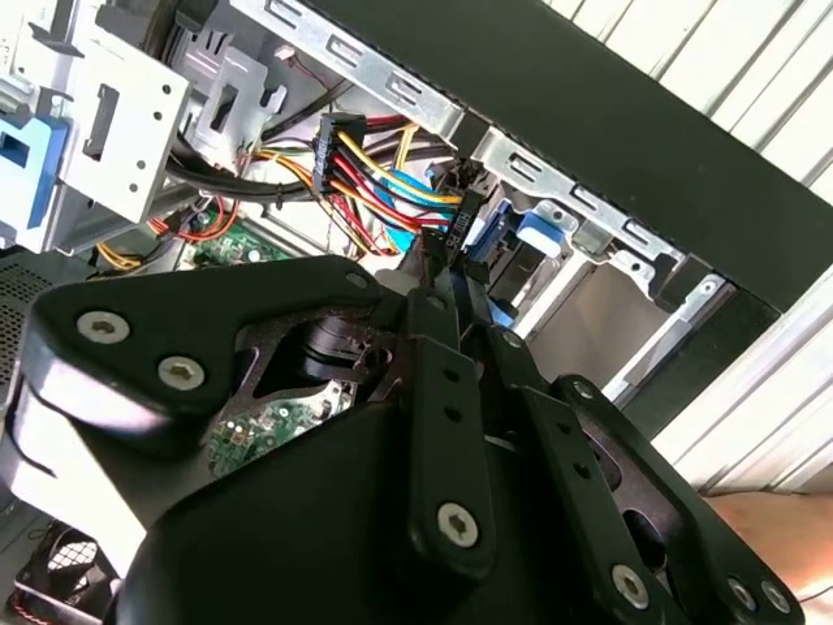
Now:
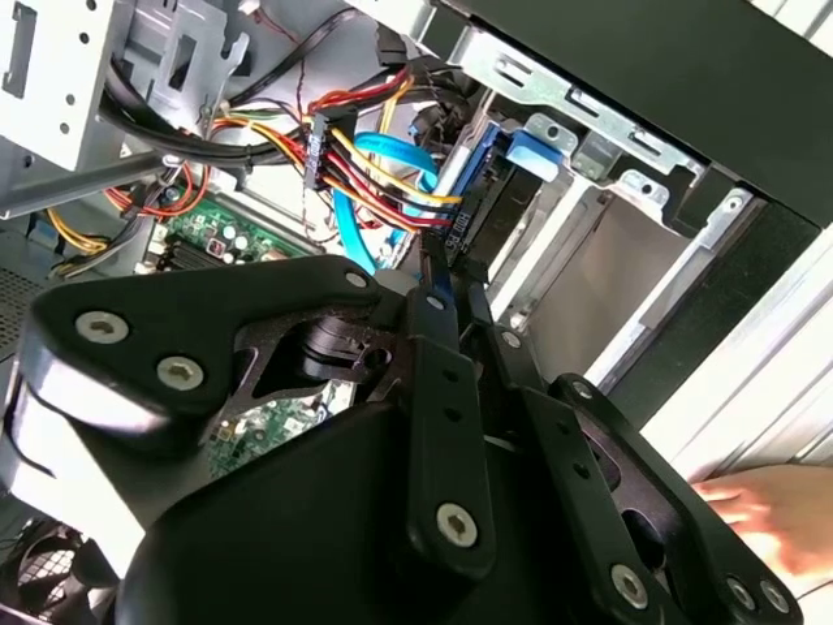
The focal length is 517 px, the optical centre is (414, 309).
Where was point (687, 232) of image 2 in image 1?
[668, 308]
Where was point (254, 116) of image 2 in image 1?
[283, 152]
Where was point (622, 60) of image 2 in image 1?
[619, 168]
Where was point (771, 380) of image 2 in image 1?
[749, 415]
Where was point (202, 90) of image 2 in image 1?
[240, 132]
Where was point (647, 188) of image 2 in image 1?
[636, 266]
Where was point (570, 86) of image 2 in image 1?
[574, 184]
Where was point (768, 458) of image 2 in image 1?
[744, 485]
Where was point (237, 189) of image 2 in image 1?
[263, 215]
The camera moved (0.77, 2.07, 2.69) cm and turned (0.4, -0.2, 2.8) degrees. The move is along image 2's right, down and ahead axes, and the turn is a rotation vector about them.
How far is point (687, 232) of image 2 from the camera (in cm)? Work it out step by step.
In image 1: (668, 308)
Lens distortion: small
Corrected for the turn = (668, 308) rotated by (-0.4, 0.2, -2.8) degrees = (670, 299)
Shift in y = 299 - 232 = 67 px
Pixels from centre = 299 - 309 = -10 px
Depth = (focal length · move down - pixels from centre · move ahead) / shift = (517 · 2.07 - (-10) · 2.69) / 67 = (1070.19 - (-26.9)) / 67 = 1097.09 / 67 = 16.4 cm
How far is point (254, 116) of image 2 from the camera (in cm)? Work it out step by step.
In image 1: (283, 152)
Lens distortion: small
Corrected for the turn = (283, 152) rotated by (-0.4, 0.2, -2.8) degrees = (278, 163)
Shift in y = 163 - 116 = 47 px
Pixels from centre = 163 - 309 = -146 px
Depth = (focal length · move down - pixels from centre · move ahead) / shift = (517 · 2.07 - (-146) · 2.69) / 47 = (1070.19 - (-392.74)) / 47 = 1462.93 / 47 = 31.1 cm
